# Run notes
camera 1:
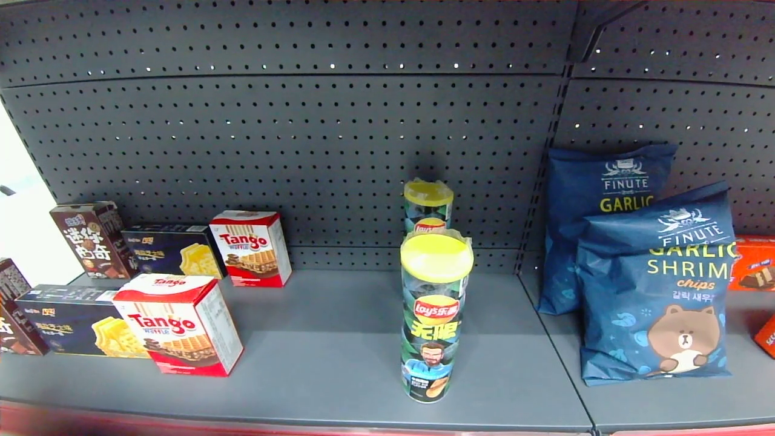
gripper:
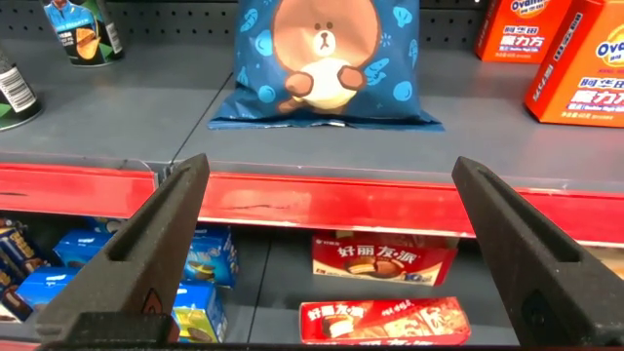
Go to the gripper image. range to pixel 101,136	0.29 m
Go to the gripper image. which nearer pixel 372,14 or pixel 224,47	pixel 372,14
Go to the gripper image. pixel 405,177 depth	0.25 m
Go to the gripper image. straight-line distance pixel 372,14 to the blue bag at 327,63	0.05 m
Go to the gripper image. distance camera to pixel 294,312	0.58 m
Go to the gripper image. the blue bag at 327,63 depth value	0.26 m
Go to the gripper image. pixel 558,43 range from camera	0.29 m
